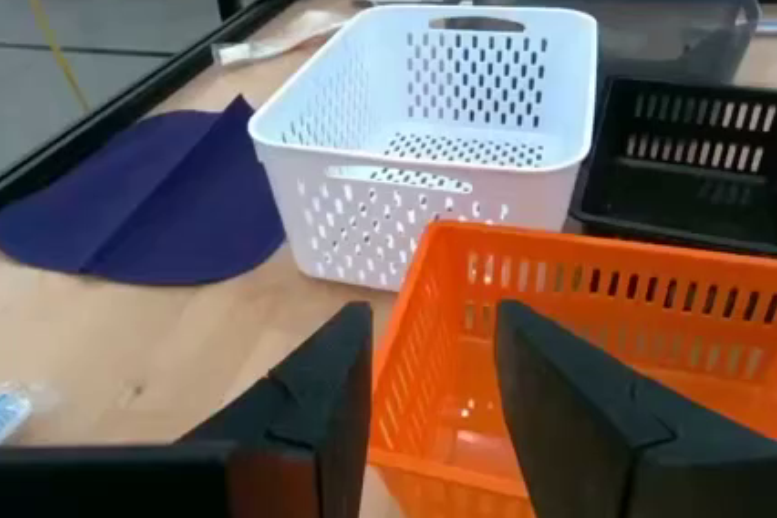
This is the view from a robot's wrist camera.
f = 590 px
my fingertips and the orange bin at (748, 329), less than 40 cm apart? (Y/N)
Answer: Y.
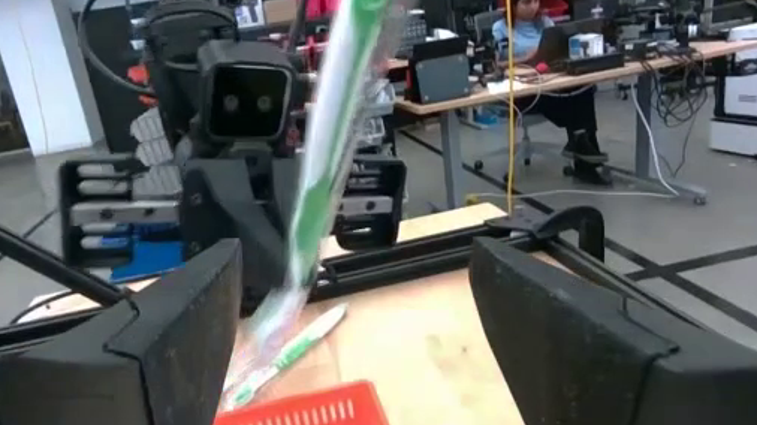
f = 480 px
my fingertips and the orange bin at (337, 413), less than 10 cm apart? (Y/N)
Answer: N.
